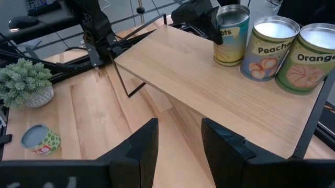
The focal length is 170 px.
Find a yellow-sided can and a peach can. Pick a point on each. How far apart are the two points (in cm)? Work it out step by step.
Yellow-sided can: at (231, 35), depth ≈ 30.4 cm
Peach can: at (267, 48), depth ≈ 27.3 cm
Difference across the image ≈ 5.6 cm
Depth difference = 30.4 - 27.3 = 3.1 cm
Distance = √(difference across the image² + depth difference²) = √(5.6² + 3.1²) = 6.4 cm
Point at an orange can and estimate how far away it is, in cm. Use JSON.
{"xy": [309, 59], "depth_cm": 24.8}
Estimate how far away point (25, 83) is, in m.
0.468
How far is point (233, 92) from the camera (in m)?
0.325
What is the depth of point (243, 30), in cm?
29.9
